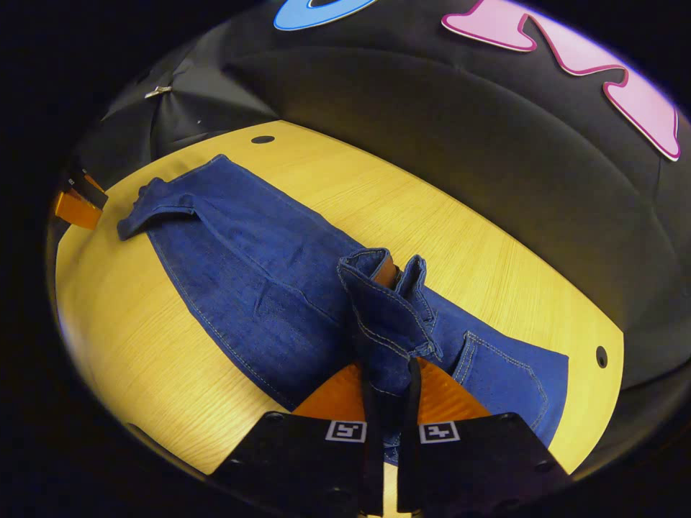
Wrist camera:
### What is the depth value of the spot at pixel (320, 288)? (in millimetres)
That's 214 millimetres.

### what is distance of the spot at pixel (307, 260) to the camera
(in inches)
Somewhere near 9.2 inches.

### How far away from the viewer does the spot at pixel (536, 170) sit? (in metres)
0.221 metres from the camera.

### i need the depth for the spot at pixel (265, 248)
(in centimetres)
Approximately 23.6 centimetres.

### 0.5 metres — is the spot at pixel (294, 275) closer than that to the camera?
yep

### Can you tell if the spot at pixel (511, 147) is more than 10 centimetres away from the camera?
yep

